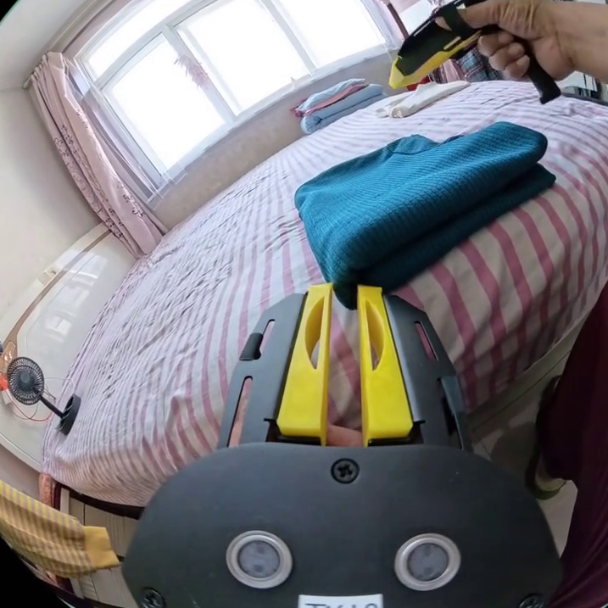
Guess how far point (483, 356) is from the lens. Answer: 27.2 cm
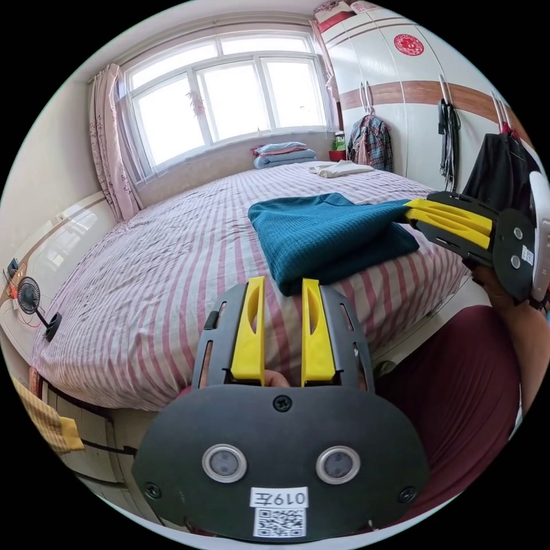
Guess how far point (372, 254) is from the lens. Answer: 31.2 cm
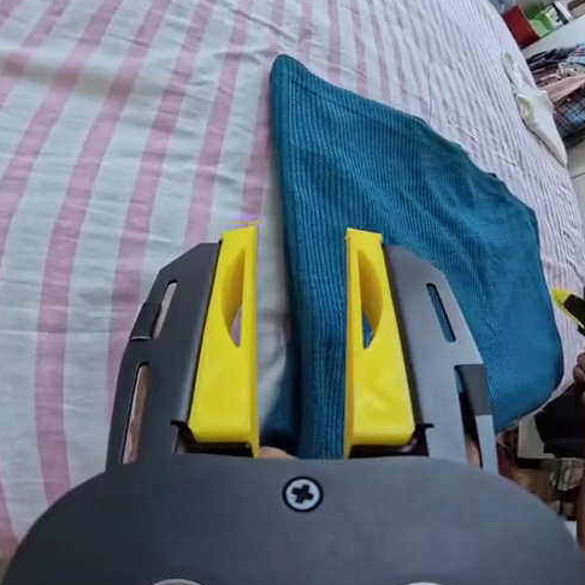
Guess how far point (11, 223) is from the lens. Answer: 18.8 cm
